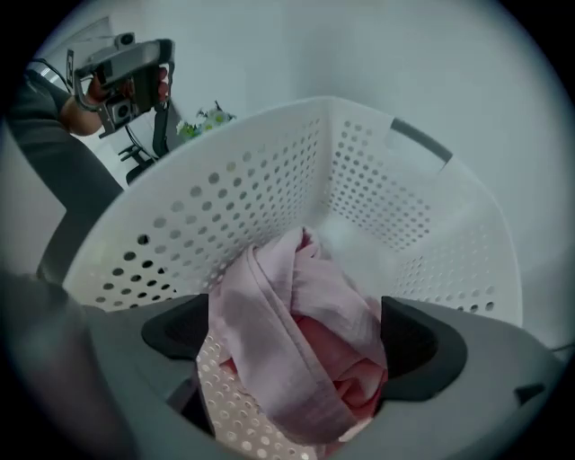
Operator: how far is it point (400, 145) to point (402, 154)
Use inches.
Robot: 0.5 inches
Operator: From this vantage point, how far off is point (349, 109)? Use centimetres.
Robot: 13.4 centimetres
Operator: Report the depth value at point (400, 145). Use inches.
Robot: 5.1 inches
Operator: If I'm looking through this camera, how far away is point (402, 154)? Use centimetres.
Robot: 13.5 centimetres
